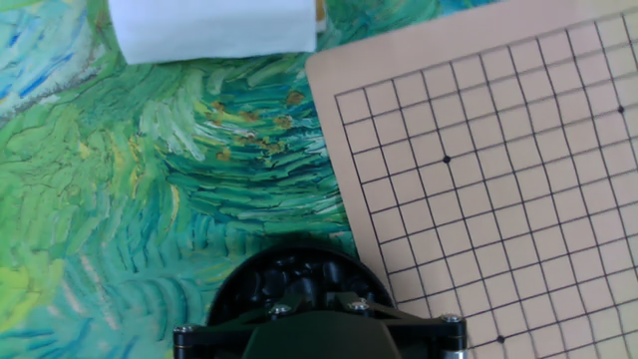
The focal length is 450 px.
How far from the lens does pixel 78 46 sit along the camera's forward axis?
34.8 centimetres

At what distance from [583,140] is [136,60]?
13.13 inches

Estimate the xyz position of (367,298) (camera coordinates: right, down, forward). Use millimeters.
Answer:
(30, 76, 306)

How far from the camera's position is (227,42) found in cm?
31.2

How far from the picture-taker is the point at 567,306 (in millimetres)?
342

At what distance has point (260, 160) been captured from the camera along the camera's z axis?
344mm

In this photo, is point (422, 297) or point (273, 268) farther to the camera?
point (422, 297)

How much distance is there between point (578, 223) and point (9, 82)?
0.450 meters

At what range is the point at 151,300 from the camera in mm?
345

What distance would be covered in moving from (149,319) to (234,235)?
0.092m

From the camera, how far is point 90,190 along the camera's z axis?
0.346 m

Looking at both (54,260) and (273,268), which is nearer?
(273,268)

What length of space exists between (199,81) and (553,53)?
272 mm

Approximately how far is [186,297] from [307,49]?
8.14 inches

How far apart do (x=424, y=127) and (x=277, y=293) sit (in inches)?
6.50

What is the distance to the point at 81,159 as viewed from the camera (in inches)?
13.62

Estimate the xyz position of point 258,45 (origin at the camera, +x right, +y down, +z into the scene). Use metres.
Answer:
(-0.045, -0.099, 0.317)

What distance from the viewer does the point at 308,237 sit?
0.342 metres

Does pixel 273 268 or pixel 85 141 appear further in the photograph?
pixel 85 141

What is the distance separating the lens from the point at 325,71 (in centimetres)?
34.6

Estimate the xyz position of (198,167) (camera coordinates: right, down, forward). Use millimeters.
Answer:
(-94, -14, 343)
